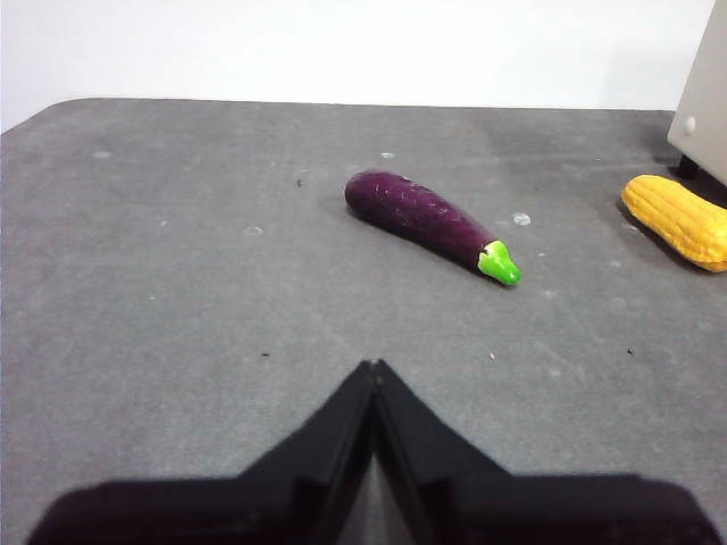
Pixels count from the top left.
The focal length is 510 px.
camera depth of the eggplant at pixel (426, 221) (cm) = 39.0
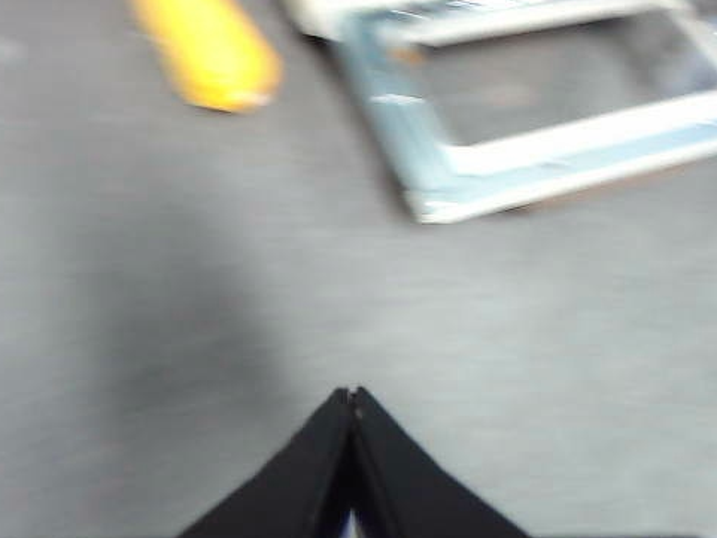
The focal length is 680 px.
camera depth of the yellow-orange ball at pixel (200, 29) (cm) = 41.2
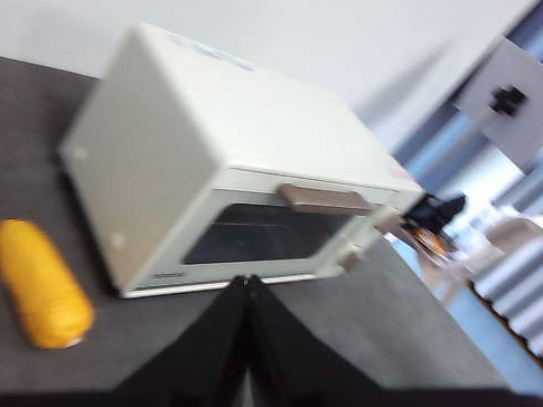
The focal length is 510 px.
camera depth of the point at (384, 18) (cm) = 107.2
